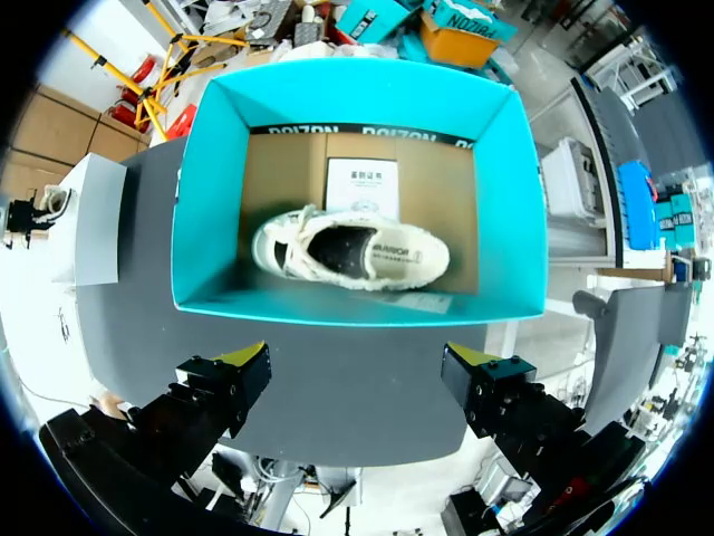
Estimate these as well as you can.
For this image, determine the depth of the white card at (363, 184). In meters, please.
0.346 m
For this image, determine the depth of the teal shoebox at (357, 307). In meters, please.
0.237 m
For this image, determine the depth of the point at (476, 284). In meters, please.
0.343 m
For this image, determine the depth of the point at (337, 265). In meters, please.
0.271 m
For this image, determine the depth of the point at (328, 433). In meters, please.
0.352 m
For this image, determine the depth of the point at (158, 305). In meters, please.
0.344 m
Is the distance from the camera to the point at (278, 142) smaller than the distance from the camera to the point at (291, 213)?
no
Along the viewing direction, how far away is the point at (414, 130), in meters?
0.315 m
